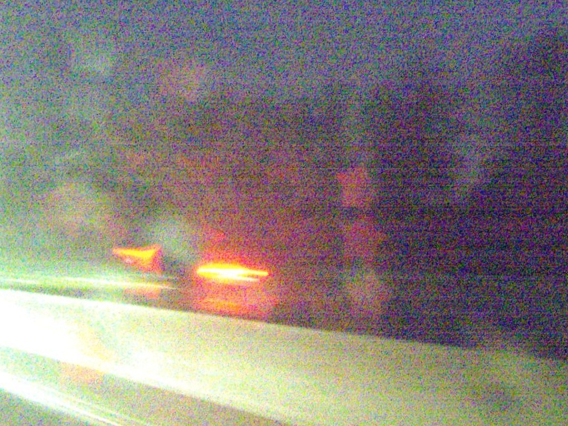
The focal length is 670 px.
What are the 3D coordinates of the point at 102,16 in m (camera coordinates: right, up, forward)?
(-0.41, 0.44, 1.64)

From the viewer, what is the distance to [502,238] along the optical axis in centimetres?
3950

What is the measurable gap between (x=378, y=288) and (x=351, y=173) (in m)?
17.9

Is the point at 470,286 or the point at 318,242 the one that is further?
the point at 318,242

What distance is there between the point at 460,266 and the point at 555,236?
230 inches

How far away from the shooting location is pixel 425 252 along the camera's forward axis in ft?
141

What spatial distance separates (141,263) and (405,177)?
1249 inches

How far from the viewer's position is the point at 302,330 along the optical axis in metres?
15.9

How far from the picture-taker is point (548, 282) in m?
30.7

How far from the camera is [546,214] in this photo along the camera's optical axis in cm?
3672

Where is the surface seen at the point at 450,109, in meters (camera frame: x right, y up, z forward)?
(12.62, 7.57, 49.13)

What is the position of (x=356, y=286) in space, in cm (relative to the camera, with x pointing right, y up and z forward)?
(461, -447, 4149)

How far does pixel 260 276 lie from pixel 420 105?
26.3 m

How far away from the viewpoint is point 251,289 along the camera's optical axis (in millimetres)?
25909

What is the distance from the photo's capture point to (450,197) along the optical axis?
48583 millimetres

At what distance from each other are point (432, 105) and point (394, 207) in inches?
306

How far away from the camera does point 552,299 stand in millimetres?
30357

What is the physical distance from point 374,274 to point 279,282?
18.6 m

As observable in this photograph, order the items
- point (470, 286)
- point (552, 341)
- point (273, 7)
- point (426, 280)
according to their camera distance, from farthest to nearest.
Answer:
point (426, 280), point (470, 286), point (552, 341), point (273, 7)

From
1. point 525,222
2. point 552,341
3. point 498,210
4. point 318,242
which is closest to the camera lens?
point 552,341

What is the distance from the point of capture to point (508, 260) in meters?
37.1

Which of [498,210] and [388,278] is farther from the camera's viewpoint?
[498,210]

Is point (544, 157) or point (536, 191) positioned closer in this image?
point (536, 191)
